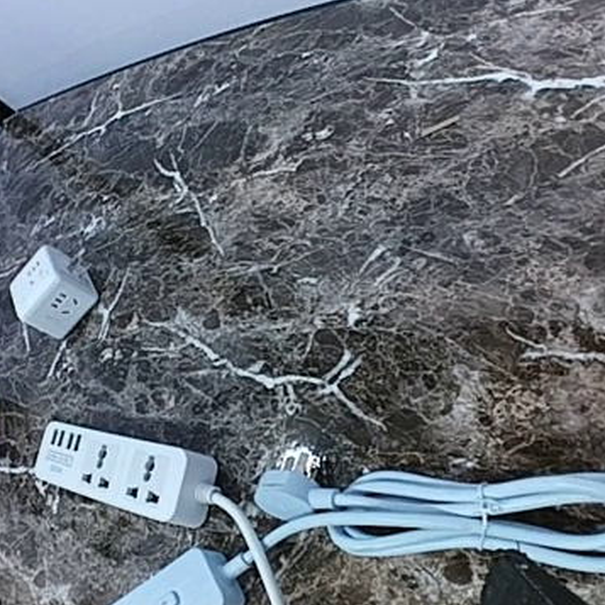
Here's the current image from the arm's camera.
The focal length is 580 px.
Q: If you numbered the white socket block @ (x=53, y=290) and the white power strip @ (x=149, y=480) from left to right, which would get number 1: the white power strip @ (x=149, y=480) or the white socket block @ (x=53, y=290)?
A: The white socket block
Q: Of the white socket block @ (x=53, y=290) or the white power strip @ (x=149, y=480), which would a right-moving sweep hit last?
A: The white power strip
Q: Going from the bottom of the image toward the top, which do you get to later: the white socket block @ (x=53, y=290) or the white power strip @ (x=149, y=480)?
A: The white socket block
